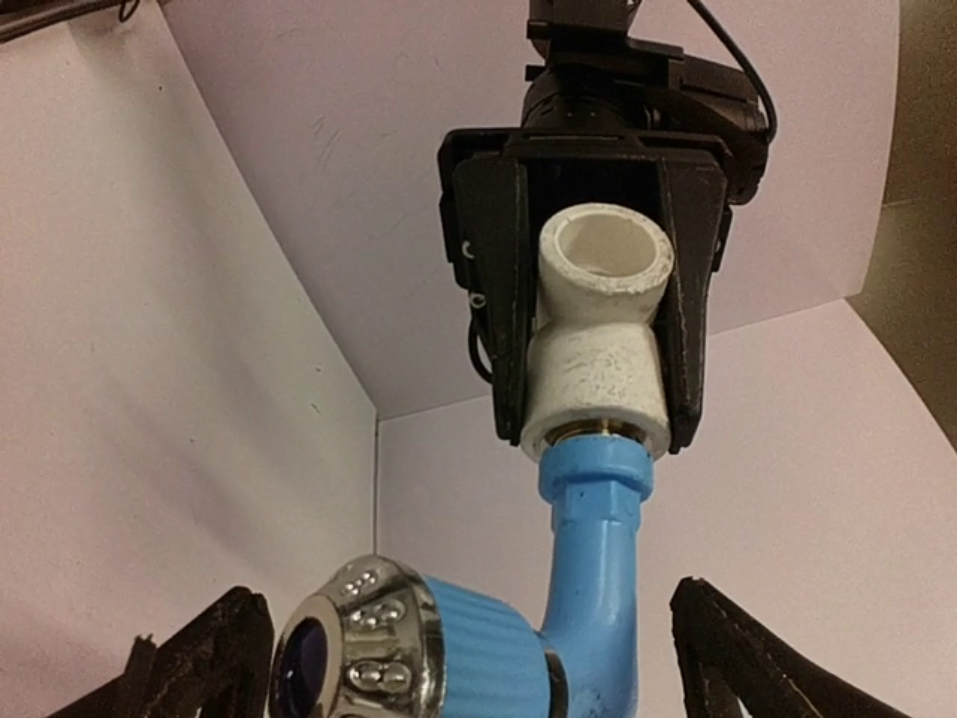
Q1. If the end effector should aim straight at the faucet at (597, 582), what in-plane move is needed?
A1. right: 0.023 metres, up: 0.007 metres

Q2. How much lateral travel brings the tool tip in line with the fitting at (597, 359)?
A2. right: 0.027 metres

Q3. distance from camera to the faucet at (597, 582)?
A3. about 0.093 metres

